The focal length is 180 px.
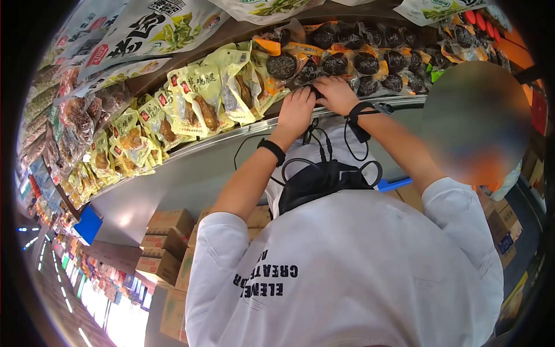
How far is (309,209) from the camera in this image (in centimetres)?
27.2

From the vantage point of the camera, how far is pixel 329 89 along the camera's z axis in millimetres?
402

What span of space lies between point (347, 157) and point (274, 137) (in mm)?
227

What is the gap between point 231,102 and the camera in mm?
418

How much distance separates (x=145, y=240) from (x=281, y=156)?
2.037 m

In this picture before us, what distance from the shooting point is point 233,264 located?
222 millimetres

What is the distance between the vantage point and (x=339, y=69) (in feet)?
1.419

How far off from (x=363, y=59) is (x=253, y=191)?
472 millimetres

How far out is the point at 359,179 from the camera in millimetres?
346

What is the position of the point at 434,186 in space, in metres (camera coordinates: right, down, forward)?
(0.220, 0.014, 0.197)

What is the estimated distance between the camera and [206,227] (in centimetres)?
26.8

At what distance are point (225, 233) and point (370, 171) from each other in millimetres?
433

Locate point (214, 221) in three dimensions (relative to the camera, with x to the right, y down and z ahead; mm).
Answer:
(-120, 73, 273)

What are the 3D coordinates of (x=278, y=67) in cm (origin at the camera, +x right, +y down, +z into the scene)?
(-2.3, -28.5, 40.2)

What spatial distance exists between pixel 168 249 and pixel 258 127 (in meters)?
1.537

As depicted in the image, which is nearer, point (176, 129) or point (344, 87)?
point (344, 87)

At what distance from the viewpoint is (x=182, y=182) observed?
5.755 feet

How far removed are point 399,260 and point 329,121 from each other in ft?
2.073

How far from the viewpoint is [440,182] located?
7.39 inches
